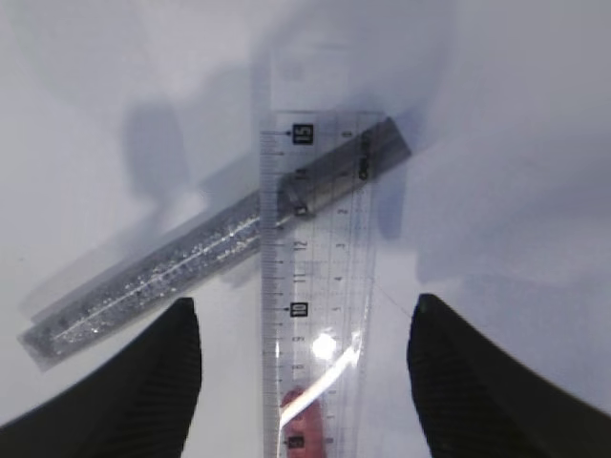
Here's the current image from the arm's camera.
* **distance from camera to the silver glue stick located at <173, 272> (inches):** 5.4
* **lens-to-spot at <124, 29> distance (inches):** 4.6
* **ruler position in the image:** <315, 316>
